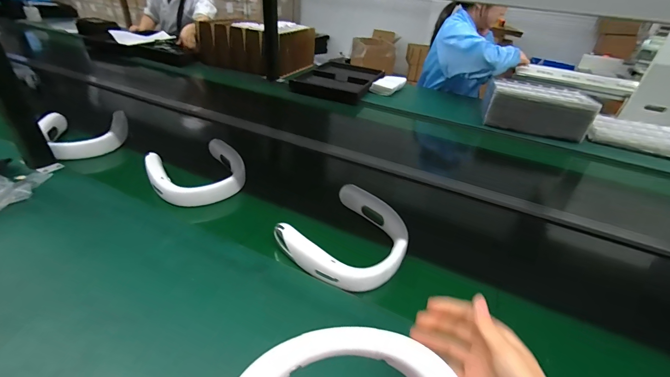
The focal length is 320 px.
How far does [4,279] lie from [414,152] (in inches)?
66.87

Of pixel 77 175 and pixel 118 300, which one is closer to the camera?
pixel 118 300

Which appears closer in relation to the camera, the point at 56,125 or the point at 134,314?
the point at 134,314

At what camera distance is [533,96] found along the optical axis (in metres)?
1.072

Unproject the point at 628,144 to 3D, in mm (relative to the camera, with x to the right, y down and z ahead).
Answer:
(959, -145, 1034)

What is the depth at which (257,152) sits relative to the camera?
7.037 ft

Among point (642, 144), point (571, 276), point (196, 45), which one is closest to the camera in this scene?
point (642, 144)

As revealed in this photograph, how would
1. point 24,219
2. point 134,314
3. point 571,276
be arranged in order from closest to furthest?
point 134,314, point 24,219, point 571,276

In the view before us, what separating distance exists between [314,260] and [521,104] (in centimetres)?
99.0

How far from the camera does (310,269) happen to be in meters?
0.494

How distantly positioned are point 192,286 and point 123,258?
133 millimetres

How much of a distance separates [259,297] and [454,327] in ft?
0.924

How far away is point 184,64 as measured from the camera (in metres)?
1.619

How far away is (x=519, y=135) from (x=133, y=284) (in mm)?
1246

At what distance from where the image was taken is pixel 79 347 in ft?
1.318

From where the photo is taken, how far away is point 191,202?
0.634 meters

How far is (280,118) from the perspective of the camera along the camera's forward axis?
54.46 inches

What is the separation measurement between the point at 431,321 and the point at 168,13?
8.010 feet

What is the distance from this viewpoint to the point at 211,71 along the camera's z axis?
5.175 feet

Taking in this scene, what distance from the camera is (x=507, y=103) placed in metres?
1.111

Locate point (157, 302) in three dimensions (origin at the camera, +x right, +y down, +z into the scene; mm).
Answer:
(-258, 165, 460)

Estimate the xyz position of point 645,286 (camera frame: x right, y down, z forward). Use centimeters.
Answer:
(154.9, 49.1, 157.9)
